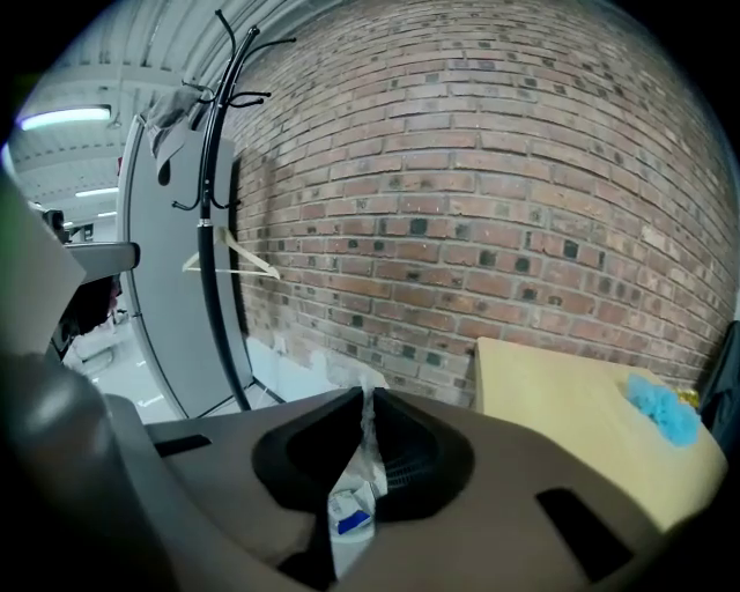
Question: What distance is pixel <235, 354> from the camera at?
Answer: ~89.4 cm

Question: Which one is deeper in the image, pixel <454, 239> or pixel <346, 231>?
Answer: pixel <346, 231>

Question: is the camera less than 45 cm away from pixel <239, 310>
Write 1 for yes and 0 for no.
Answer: 0

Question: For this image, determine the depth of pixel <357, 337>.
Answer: ~58.2 cm

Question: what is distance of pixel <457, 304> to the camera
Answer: ~41.4 cm

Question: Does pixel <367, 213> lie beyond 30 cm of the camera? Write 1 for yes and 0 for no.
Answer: 1

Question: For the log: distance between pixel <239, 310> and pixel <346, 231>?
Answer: ~94.8 cm

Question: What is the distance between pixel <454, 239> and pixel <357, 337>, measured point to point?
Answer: ~41.5 cm

